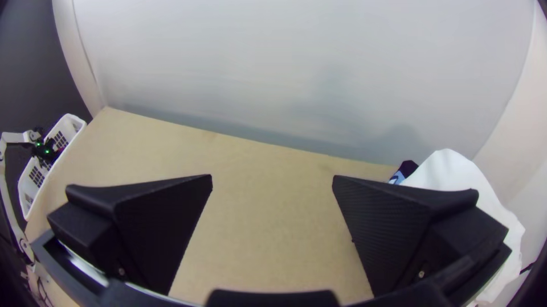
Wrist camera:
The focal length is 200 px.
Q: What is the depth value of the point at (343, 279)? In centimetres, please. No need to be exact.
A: Roughly 25 centimetres
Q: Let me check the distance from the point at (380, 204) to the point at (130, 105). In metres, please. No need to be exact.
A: Roughly 1.04 metres
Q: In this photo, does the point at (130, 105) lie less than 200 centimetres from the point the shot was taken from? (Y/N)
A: Y
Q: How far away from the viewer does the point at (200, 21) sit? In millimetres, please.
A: Roughly 430 millimetres
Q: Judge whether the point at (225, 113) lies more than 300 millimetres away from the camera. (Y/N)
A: Y
